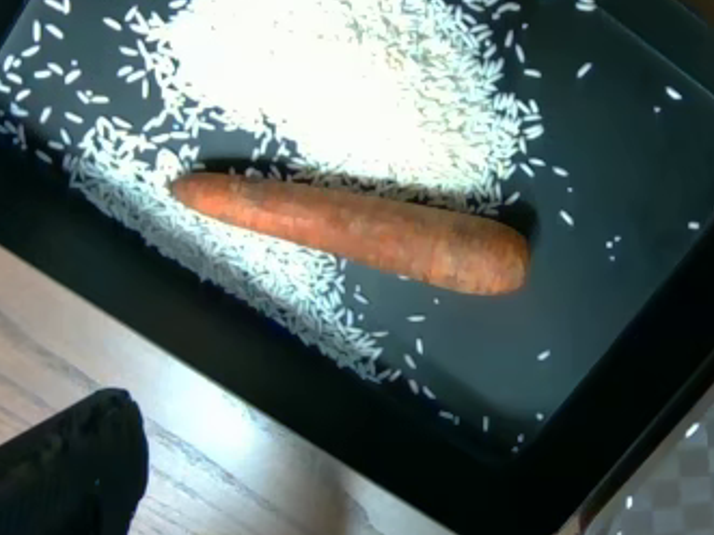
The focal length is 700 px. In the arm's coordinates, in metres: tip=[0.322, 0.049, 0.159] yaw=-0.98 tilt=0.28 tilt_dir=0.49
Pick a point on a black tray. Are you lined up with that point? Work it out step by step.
Black tray: pixel (637, 318)
Going straight down, the gripper lands at: (439, 187)
Error right in the picture ≈ 0.077 m
Error up in the picture ≈ -0.050 m
Picture right, in the arm's axes = (cos(yaw), sin(yaw)) = (cos(-0.98), sin(-0.98)) = (0.557, -0.830)
Picture up, in the arm's axes = (-sin(yaw), cos(yaw)) = (0.830, 0.557)
Move = error right * picture right + error up * picture up = 0.077 * (0.557, -0.830) + (-0.050) * (0.830, 0.557) = (0.001, -0.092) m
New position = tip + move = (0.322, 0.049) + (0.001, -0.092) = (0.323, -0.043) m
Length of the move = sqrt(0.001^2 + (-0.092)^2) = 0.092 m
Lined up (within 0.02 m)? 0.092 >= 0.02, so no
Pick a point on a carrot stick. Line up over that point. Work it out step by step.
Carrot stick: pixel (456, 251)
Going straight down, the gripper lands at: (439, 187)
Error right in the picture ≈ 0.006 m
Error up in the picture ≈ -0.017 m
Picture right, in the arm's axes = (cos(yaw), sin(yaw)) = (cos(-0.98), sin(-0.98)) = (0.557, -0.830)
Picture up, in the arm's axes = (-sin(yaw), cos(yaw)) = (0.830, 0.557)
Move = error right * picture right + error up * picture up = 0.006 * (0.557, -0.830) + (-0.017) * (0.830, 0.557) = (-0.011, -0.014) m
New position = tip + move = (0.322, 0.049) + (-0.011, -0.014) = (0.311, 0.035) m
Length of the move = sqrt((-0.011)^2 + (-0.014)^2) = 0.018 m
Lined up before the move (within 0.02 m)? 0.018 < 0.02, so yes
